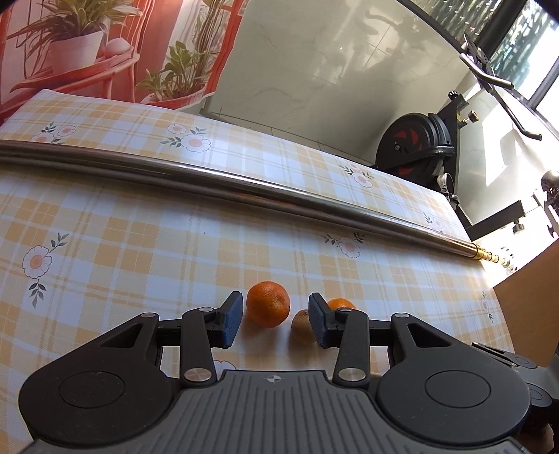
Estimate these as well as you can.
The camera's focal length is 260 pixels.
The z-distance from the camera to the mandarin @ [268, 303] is 0.18 m.
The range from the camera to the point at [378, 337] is 0.09 m.
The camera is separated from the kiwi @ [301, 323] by 0.19 m.
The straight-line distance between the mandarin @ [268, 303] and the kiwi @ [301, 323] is 0.03 m.
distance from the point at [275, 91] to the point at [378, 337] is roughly 1.32 m
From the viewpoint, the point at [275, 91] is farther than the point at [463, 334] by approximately 0.88 m.
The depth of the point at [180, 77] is 0.73 m.
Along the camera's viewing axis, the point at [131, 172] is 0.22 m out.
